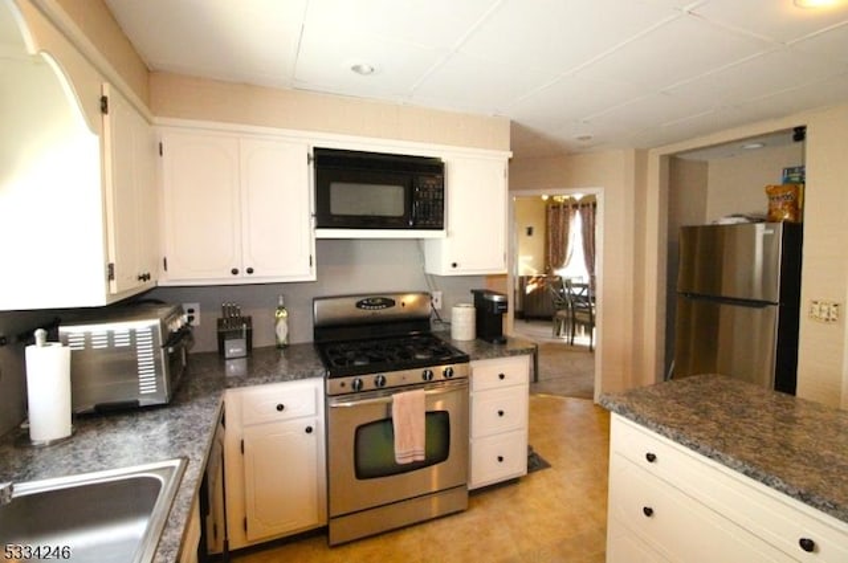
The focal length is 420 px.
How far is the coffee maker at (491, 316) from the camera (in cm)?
272.1
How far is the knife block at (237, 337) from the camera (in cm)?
228.9
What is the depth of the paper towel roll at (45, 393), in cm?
134.6
